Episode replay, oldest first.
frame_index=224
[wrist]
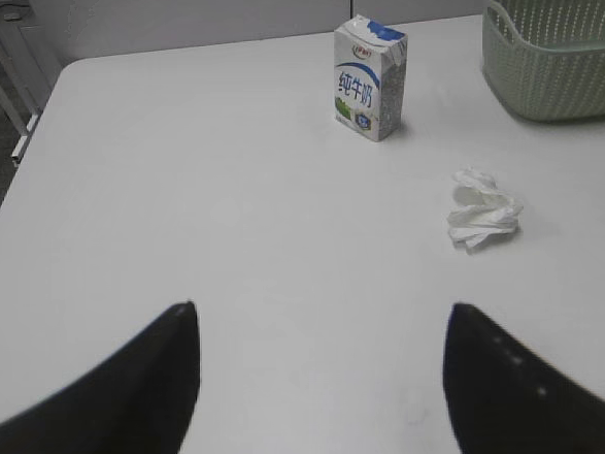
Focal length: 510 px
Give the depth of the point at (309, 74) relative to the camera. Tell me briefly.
About 60.3 cm.
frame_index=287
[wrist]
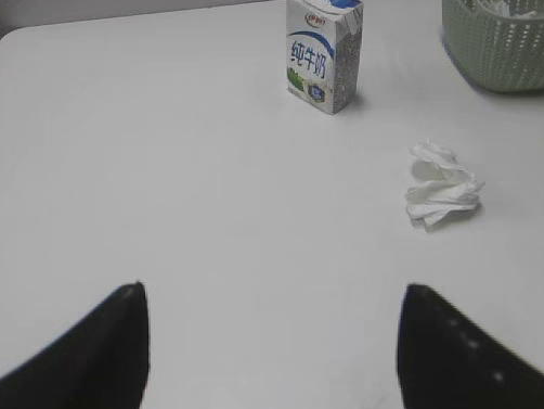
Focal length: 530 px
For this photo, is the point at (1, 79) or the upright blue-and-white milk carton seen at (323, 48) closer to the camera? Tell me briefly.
The upright blue-and-white milk carton seen at (323, 48) is nearer.
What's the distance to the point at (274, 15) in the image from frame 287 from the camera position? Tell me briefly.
64.4 cm, roughly.
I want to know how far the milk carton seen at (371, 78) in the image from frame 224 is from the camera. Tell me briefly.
I'd say 45.8 cm.
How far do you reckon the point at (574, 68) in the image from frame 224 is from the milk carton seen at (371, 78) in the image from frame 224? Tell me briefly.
Just about 18.1 cm.
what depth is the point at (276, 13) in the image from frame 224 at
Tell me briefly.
64.4 cm, roughly.
